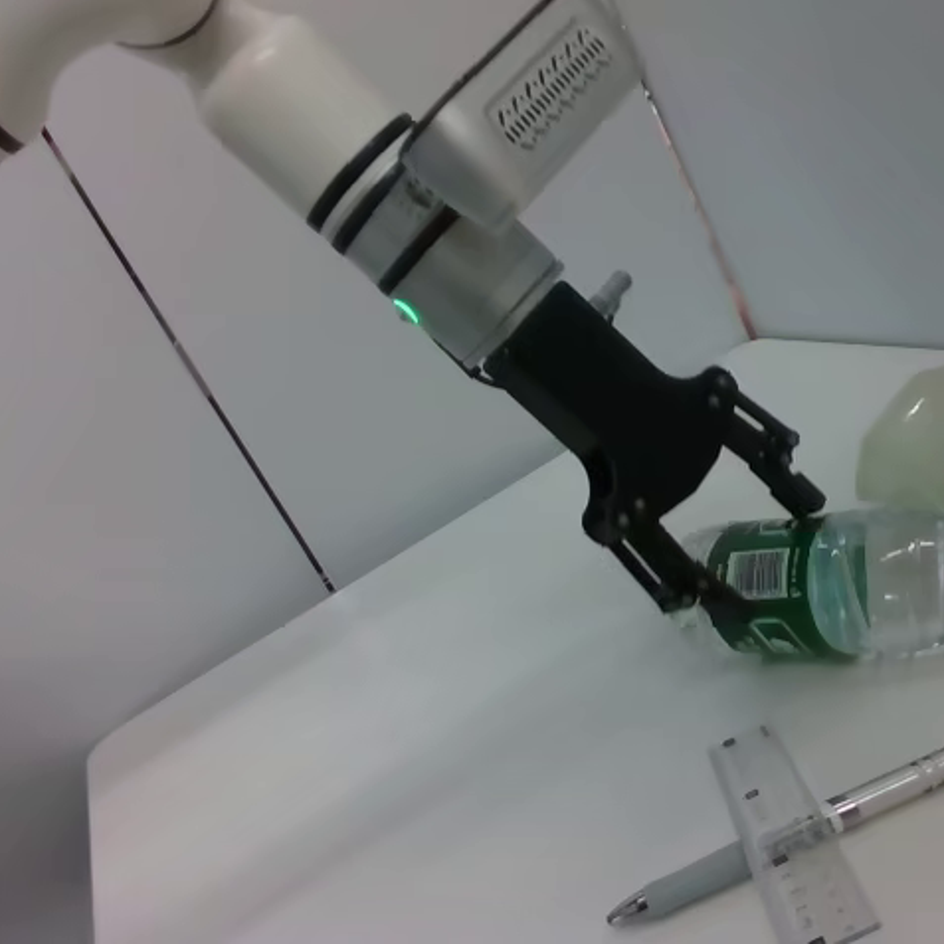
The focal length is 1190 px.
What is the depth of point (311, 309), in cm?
87.9
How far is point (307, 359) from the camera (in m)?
0.885
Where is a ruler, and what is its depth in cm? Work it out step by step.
Pixel: (806, 879)
Endpoints: (749, 859), (830, 822)
Size in pixels = √((830 − 749)² + (859 − 822)²) = 89 px
Physical size ≈ 3.1 cm
Distance from the camera = focal length × physical size ÷ size in pixels = 1190 × 3.1 ÷ 89 = 41.4 cm
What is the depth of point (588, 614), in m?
0.670
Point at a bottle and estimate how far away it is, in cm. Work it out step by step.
Pixel: (875, 582)
Endpoints: (878, 509), (883, 655)
Size in pixels = √((883 − 878)² + (655 − 509)²) = 146 px
Physical size ≈ 6.0 cm
Distance from the camera = focal length × physical size ÷ size in pixels = 1190 × 6.0 ÷ 146 = 48.9 cm
